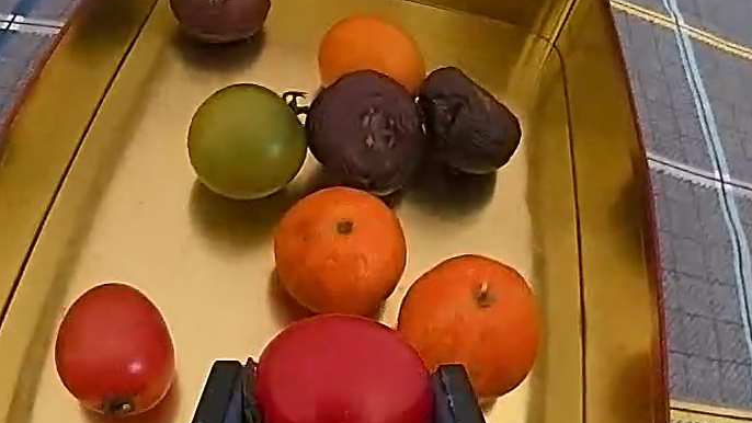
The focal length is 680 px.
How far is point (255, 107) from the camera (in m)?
0.196
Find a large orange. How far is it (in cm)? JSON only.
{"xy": [469, 312], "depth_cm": 16.8}
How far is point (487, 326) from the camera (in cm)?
16.7
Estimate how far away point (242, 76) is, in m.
0.249
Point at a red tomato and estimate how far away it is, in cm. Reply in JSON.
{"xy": [341, 391], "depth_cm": 10.2}
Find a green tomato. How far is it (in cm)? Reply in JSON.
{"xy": [243, 139], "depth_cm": 19.2}
